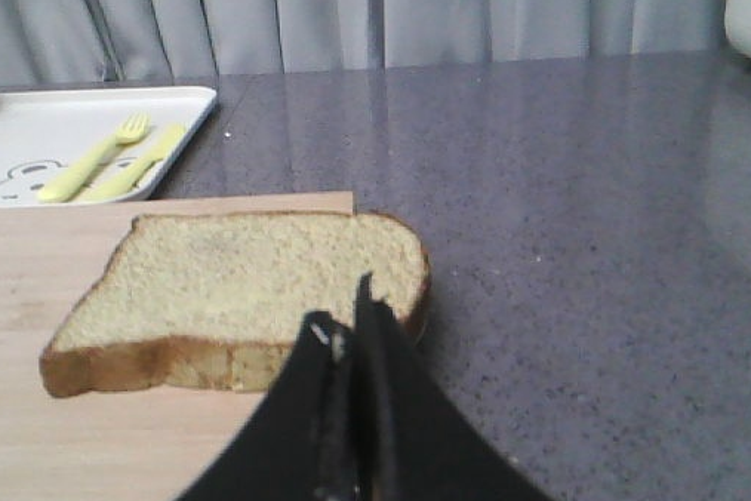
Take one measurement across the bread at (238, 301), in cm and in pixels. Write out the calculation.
True size ≈ 13.9 cm
Endpoints: (74, 307), (425, 296)
Size in the image = √((425 - 74)² + (307 - 296)²) = 351 px
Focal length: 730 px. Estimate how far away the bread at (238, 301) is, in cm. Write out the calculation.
Depth = focal length · true size / size in the image = 730 · 13.9 / 351 = 28.9 cm
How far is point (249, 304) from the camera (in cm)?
28.5
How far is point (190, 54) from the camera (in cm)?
78.0
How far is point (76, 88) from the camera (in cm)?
76.8
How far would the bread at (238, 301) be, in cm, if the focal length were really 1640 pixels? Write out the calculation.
Depth = focal length · true size / size in the image = 1640 · 13.9 / 351 = 64.9 cm
